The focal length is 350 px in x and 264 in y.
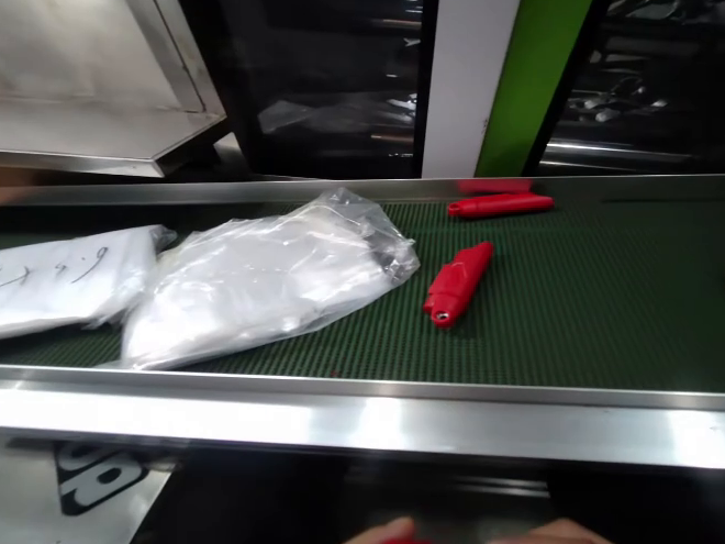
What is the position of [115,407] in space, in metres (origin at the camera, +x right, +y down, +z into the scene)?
(-0.180, 0.132, 0.323)

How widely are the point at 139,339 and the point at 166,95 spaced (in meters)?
0.38

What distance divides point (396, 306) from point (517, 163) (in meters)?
0.36

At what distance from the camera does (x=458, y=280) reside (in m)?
0.31

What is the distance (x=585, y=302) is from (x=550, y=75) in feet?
1.69

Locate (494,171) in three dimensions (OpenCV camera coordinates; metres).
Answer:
(0.209, -0.210, 0.505)

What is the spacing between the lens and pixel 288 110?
75.2 centimetres

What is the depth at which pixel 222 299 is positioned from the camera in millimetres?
348

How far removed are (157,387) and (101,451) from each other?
32.9 centimetres

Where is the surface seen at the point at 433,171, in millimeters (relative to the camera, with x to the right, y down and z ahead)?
(105, -198, 492)

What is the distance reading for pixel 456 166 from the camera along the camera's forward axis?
47.6 centimetres

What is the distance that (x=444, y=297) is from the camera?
11.93 inches

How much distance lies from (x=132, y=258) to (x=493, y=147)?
0.48 m

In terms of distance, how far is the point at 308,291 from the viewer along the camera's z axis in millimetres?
353

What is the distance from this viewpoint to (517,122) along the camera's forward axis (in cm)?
42.0

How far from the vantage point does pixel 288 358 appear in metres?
0.32

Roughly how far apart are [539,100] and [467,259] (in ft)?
1.02

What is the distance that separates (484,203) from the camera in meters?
0.39
